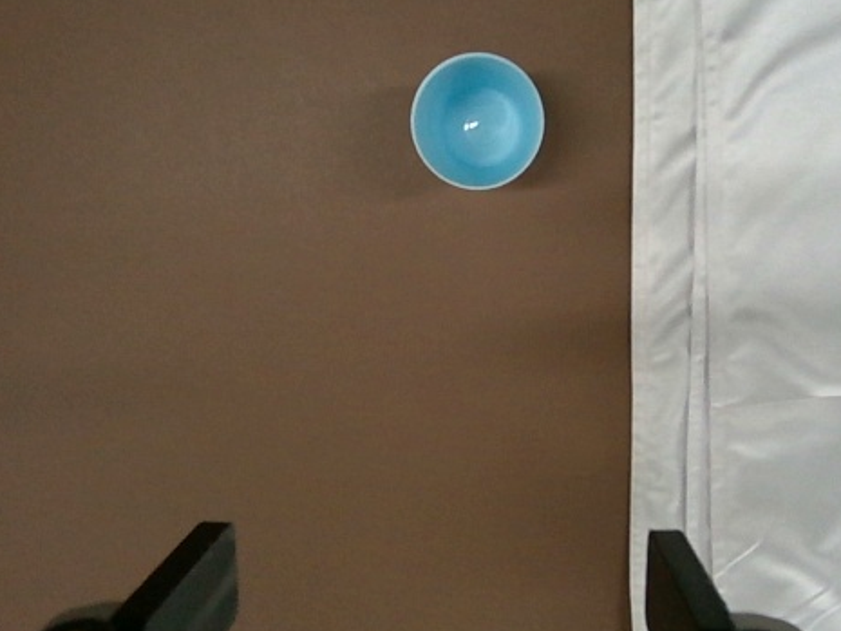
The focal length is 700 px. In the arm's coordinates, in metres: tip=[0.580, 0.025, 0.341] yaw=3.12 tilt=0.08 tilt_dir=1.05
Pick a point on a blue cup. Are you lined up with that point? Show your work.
Blue cup: at (478, 116)
Where the gripper would land: (491, 306)
Offset right in the image ≈ -0.006 m
Offset up in the image ≈ 0.132 m
Image right, in the arm's axes = (cos(yaw), sin(yaw)) = (cos(3.12), sin(3.12)) = (-1.000, 0.022)
Image up, in the arm's axes = (-sin(yaw), cos(yaw)) = (-0.022, -1.000)
Move = offset right × image right + offset up × image up = -0.006 × (-1.000, 0.022) + 0.132 × (-0.022, -1.000) = (0.003, -0.132) m
Target = tip + move = (0.580, 0.025) + (0.003, -0.132) = (0.583, -0.107) m
Length of the move = √(0.003² + (-0.132)²) = 0.132 m
Lined up (within 0.02 m)? 0.132 ≥ 0.02, so no
